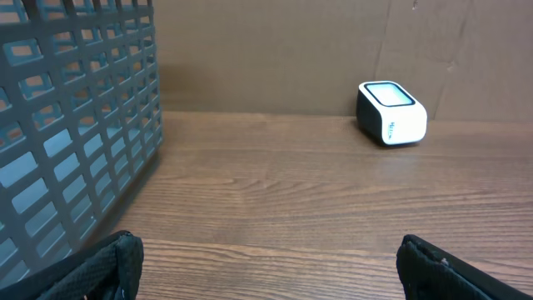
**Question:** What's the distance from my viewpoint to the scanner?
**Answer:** 46 cm.

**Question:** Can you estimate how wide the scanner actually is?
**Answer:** 12 cm.

